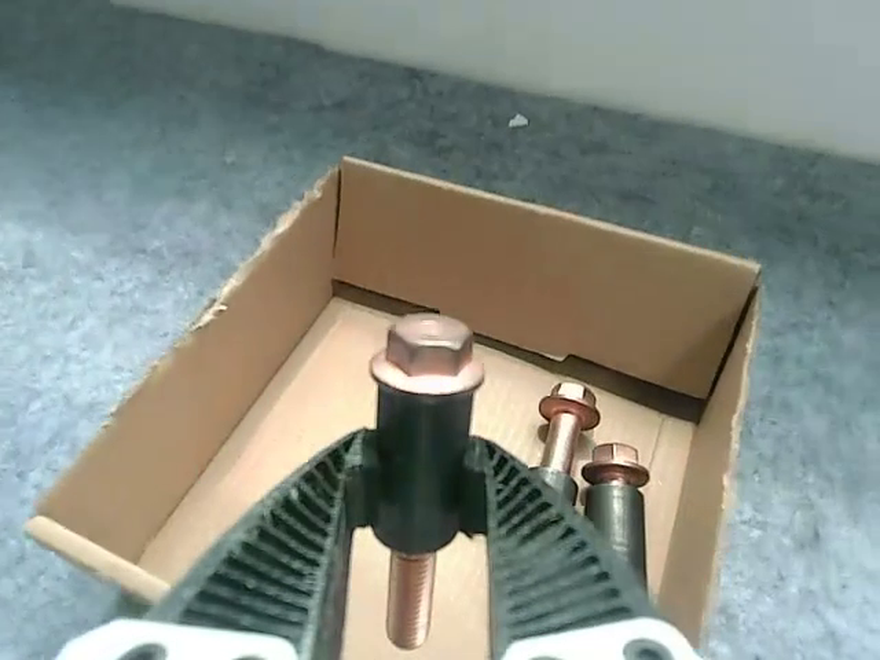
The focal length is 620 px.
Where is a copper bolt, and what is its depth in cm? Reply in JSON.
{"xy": [569, 409], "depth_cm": 20.3}
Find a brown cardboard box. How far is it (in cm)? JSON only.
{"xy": [652, 316], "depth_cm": 20.7}
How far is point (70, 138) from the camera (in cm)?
33.5
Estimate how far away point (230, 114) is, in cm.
34.5
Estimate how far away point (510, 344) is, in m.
0.24
